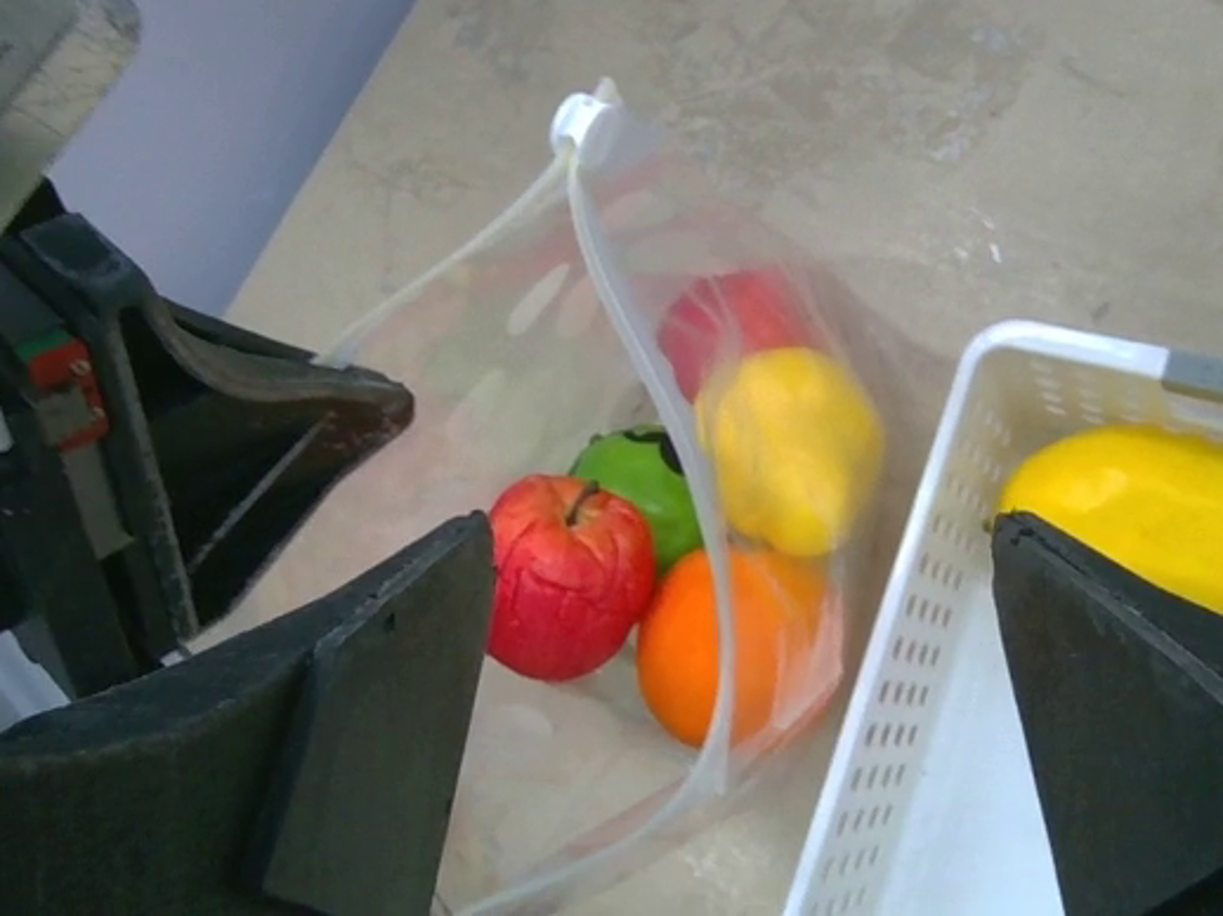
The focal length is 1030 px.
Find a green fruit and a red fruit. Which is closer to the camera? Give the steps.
Green fruit: at (629, 456), depth ~ 39.9 cm
Red fruit: at (572, 537), depth ~ 34.9 cm
Compare the depths: 34.9 < 39.9
Answer: red fruit
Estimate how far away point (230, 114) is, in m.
0.619
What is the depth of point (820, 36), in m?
0.524
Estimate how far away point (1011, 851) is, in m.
0.376
